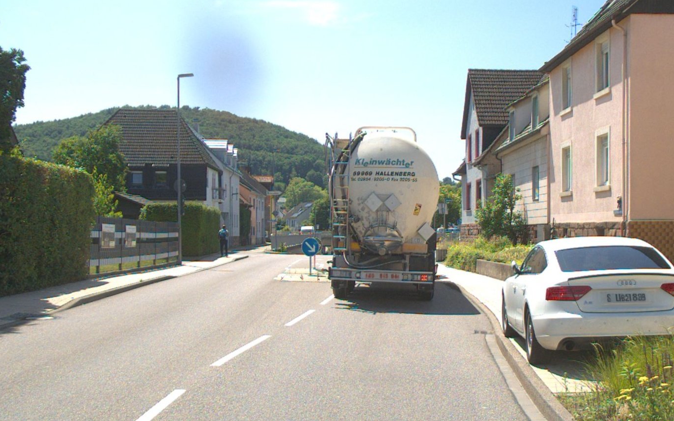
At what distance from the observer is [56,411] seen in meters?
6.74

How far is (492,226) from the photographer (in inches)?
1374

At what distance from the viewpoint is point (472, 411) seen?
6.92m

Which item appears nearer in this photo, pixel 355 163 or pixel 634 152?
pixel 355 163

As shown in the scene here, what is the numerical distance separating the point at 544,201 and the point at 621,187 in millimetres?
8279

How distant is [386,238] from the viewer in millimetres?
16819

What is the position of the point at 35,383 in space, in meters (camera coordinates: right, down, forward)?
(-2.99, 1.64, 7.99)

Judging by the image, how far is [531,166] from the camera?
33689 mm

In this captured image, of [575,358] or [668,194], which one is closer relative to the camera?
[575,358]

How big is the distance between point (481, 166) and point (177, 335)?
34.1 meters

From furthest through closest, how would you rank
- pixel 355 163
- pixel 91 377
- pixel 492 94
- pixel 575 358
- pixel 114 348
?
pixel 492 94, pixel 355 163, pixel 114 348, pixel 575 358, pixel 91 377

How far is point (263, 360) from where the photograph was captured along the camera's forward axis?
381 inches

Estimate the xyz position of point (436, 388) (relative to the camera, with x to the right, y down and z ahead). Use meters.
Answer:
(1.02, 1.74, 8.08)

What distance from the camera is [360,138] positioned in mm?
17545

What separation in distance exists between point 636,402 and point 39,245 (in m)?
15.6

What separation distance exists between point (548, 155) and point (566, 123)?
2.43m

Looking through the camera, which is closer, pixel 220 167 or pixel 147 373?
pixel 147 373

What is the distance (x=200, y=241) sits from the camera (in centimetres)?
4168

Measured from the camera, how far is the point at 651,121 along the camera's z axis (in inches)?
886

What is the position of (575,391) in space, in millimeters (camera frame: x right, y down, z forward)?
(2225, 1608, 7311)

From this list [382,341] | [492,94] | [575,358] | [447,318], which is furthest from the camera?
[492,94]

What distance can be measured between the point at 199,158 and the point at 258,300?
48275 mm

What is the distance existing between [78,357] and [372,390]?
12.9ft
